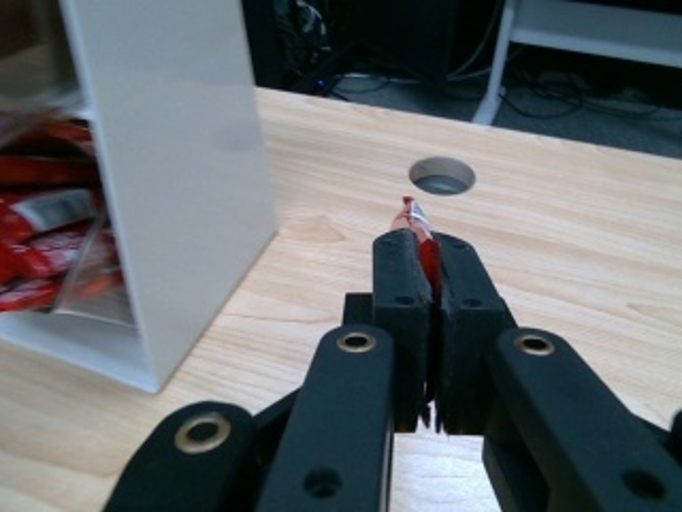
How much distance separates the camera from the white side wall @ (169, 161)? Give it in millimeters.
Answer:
195 mm from the camera.
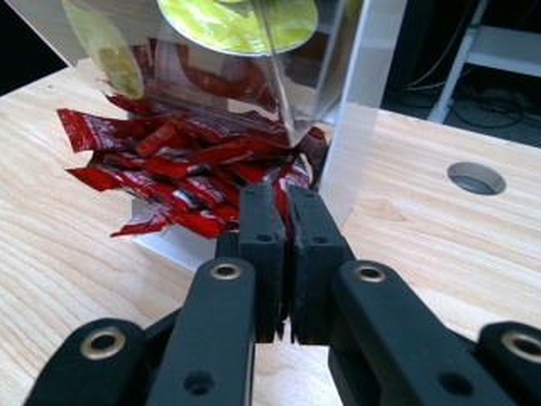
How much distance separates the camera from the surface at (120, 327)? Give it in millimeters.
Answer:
60 mm from the camera.
